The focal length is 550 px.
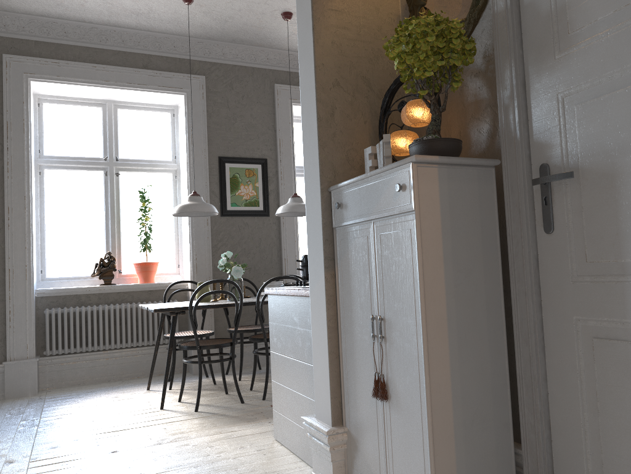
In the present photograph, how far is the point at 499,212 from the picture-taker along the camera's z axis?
79.1 inches

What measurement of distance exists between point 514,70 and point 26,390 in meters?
4.68

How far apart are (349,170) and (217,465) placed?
1602 mm

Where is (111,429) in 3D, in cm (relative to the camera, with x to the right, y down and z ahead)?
(-145, 122, 348)

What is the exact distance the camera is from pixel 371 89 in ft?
8.11

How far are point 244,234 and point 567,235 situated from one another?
14.0ft

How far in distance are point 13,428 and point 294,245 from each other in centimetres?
302

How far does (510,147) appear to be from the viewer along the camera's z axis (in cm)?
187

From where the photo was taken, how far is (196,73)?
5555 millimetres

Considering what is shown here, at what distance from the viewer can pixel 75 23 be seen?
16.3 ft

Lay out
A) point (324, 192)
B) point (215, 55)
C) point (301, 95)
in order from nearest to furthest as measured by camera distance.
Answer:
point (324, 192), point (301, 95), point (215, 55)

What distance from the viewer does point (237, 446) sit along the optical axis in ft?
9.82

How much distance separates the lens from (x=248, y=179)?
5700mm

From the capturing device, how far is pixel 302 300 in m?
2.67

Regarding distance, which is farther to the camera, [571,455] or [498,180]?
[498,180]

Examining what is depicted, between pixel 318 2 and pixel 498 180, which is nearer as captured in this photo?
pixel 498 180

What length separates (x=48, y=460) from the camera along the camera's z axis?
9.64 ft

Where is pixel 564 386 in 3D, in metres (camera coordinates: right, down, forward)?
(0.71, 0.47, 1.73)

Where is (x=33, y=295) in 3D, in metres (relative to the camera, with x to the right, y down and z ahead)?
(-2.67, 0.51, 4.77)

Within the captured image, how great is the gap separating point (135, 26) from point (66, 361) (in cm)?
317

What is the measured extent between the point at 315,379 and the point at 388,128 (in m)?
1.17

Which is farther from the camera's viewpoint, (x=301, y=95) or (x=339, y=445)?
(x=301, y=95)

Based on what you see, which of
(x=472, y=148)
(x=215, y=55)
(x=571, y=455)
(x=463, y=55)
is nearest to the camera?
(x=571, y=455)
